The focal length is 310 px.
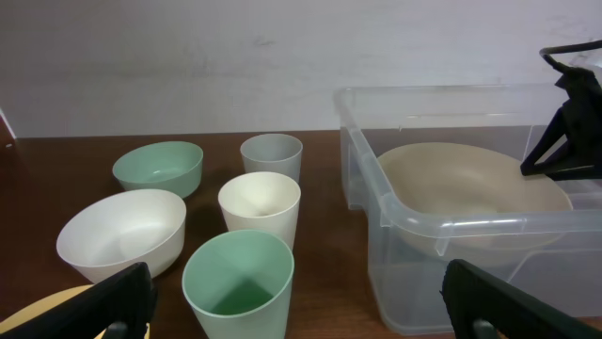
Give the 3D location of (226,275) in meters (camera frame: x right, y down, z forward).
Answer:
(-0.063, 0.087, 0.254)

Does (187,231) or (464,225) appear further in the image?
(187,231)

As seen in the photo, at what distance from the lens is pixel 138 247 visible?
1.132 feet

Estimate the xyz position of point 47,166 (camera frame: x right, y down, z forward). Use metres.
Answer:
(-0.437, -0.007, 0.519)

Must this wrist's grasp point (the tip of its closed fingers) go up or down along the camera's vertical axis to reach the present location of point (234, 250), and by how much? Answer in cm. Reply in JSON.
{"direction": "down", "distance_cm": 3.2}

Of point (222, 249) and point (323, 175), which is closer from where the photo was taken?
point (222, 249)

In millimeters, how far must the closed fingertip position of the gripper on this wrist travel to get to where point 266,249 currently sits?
161

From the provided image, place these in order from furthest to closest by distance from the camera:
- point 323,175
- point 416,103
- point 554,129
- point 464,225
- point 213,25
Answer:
point 213,25 → point 323,175 → point 416,103 → point 554,129 → point 464,225

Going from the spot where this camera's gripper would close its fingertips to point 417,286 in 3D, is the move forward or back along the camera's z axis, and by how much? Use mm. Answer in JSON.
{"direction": "forward", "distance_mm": 120}

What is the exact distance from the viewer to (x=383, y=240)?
8.34 inches

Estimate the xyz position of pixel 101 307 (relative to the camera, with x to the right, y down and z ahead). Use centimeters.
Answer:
(-4.7, 3.2, 7.1)

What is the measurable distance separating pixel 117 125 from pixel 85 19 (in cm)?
19.3

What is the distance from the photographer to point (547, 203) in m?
0.31

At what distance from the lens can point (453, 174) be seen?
1.341ft

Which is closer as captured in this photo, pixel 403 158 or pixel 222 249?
pixel 222 249

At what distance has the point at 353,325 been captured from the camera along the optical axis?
0.27 m

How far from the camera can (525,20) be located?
0.53 metres

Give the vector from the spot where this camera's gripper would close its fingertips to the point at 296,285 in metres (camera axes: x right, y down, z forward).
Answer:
(-0.004, 0.081, 0.208)

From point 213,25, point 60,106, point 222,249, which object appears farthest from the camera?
point 60,106

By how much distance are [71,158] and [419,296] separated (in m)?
0.60

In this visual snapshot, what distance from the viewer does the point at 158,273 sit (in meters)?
0.30

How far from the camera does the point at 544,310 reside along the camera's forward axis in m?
0.06

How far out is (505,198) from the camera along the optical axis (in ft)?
1.19

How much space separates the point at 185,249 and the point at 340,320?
0.19 metres

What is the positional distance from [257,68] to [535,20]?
50.1cm

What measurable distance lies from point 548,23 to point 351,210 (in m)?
0.50

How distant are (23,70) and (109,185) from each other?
312mm
